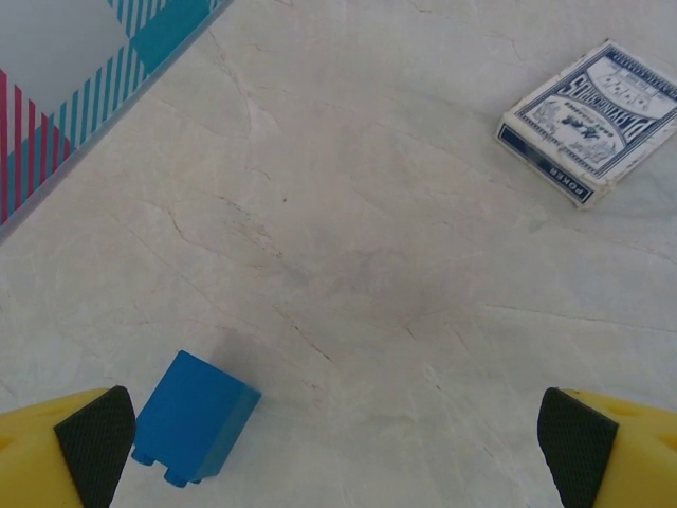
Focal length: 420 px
Given the blue block and the card deck, return the one farther from the camera. card deck
What would you say the width of the blue block is in centimetres? 4.1
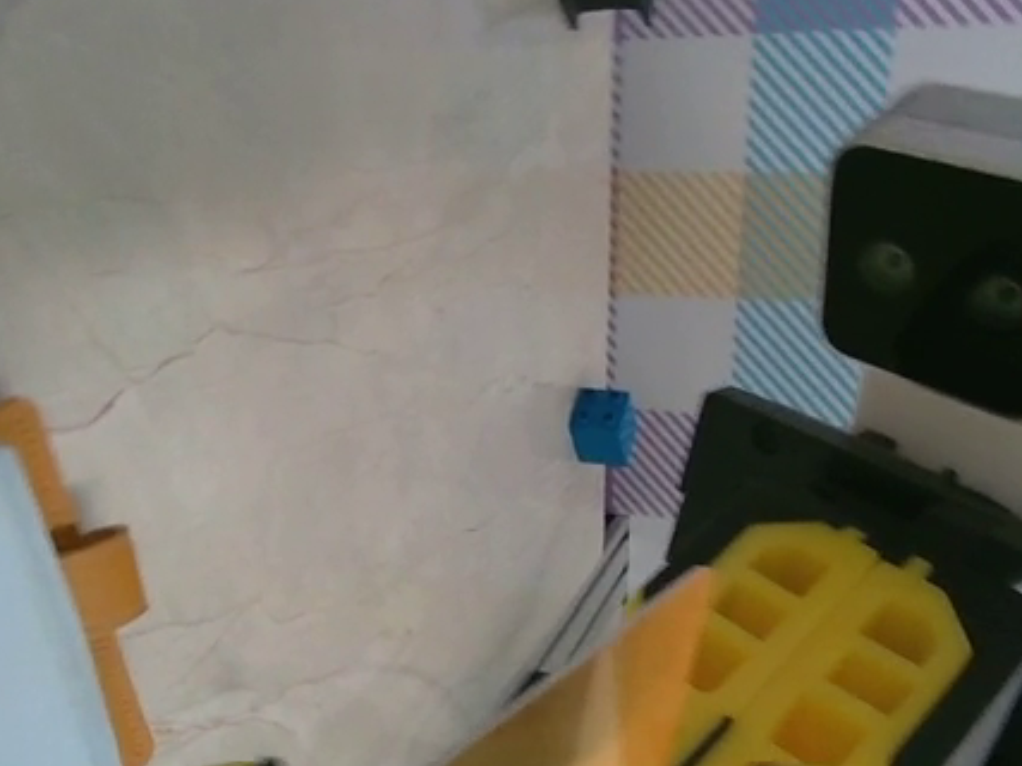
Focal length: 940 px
What would you say the width of the small blue cube is in centimetres? 4.5
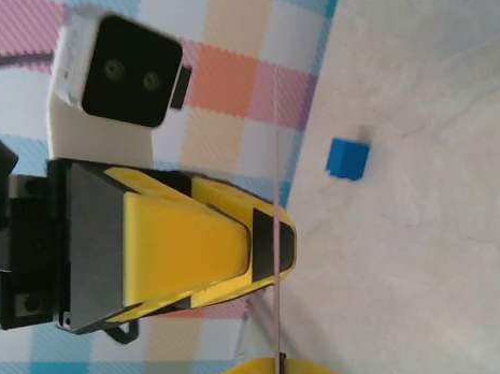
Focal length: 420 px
What would you say the width of the tiny blue cube is in centimetres? 4.3
